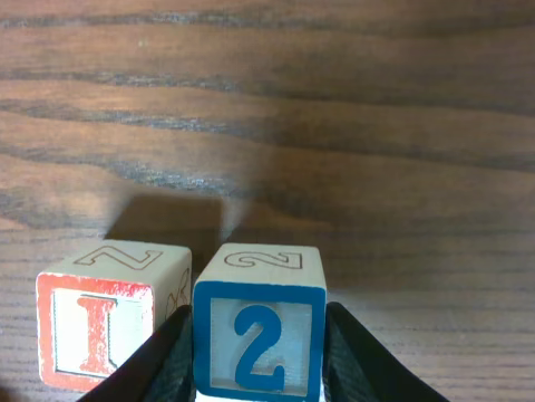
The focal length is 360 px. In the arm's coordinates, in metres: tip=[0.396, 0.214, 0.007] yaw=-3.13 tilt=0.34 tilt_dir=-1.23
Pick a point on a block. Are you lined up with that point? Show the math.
Block: at (260, 288)
Going straight down, the gripper lands at: (254, 332)
Gap right in the picture ≈ 0.003 m
Gap up in the picture ≈ 0.017 m
Picture right, in the arm's axes = (cos(yaw), sin(yaw)) = (cos(-3.13), sin(-3.13)) = (-1.000, -0.012)
Picture up, in the arm's axes = (-sin(yaw), cos(yaw)) = (0.012, -1.000)
Move = gap right · picture right + gap up · picture up = 0.003 · (-1.000, -0.012) + 0.017 · (0.012, -1.000) = (-0.003, -0.017) m
Goal = tip + move = (0.396, 0.214) + (-0.003, -0.017) = (0.393, 0.197) m
Length of the move = √((-0.003)² + (-0.017)²) = 0.017 m
Lined up (within 0.02 m)? 0.017 < 0.02, so yes
